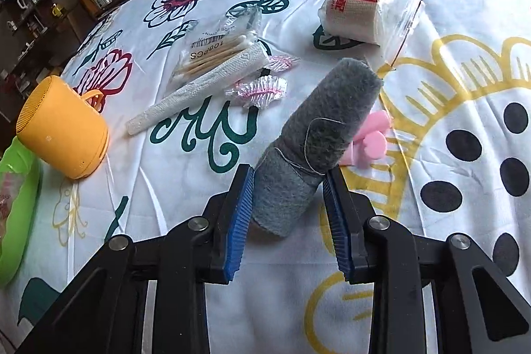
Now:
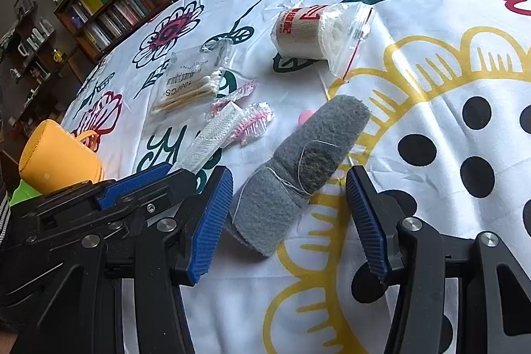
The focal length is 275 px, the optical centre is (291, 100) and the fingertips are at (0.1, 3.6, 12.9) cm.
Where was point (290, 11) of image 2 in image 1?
out of view
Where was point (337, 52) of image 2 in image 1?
[388, 38]
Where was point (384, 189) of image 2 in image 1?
[431, 180]
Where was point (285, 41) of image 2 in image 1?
[335, 18]
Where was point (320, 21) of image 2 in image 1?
[377, 4]
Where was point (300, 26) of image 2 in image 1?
[354, 5]
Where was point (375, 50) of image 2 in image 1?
[423, 42]
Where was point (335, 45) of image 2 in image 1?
[386, 31]
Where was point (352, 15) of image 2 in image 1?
[404, 4]
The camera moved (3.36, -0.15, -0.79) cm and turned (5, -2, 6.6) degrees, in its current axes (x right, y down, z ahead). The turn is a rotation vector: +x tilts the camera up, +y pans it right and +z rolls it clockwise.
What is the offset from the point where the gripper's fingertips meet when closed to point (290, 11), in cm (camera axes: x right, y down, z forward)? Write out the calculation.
Same point in image 1: out of view, so can't triangulate
Depth by eye: about 18.5 cm
Right of the camera: about -0.1 cm
Down from the camera: about -6.2 cm
Offset = (right, down, depth) - fingertips = (-0.1, -6.2, 18.5) - (0.1, 3.6, 12.9) = (-0.2, -9.8, 5.6) cm
Is that point where the fingertips would close? no
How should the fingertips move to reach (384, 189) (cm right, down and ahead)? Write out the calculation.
Same point in image 1: (431, 180)
Lens distortion: too large to triangulate
Depth by eye: about 11.7 cm
Right of the camera: about 4.3 cm
Down from the camera: about 4.1 cm
Offset = (right, down, depth) - fingertips = (4.3, 4.1, 11.7) - (0.1, 3.6, 12.9) = (4.2, 0.5, -1.2) cm
Is that point where the fingertips would close? maybe
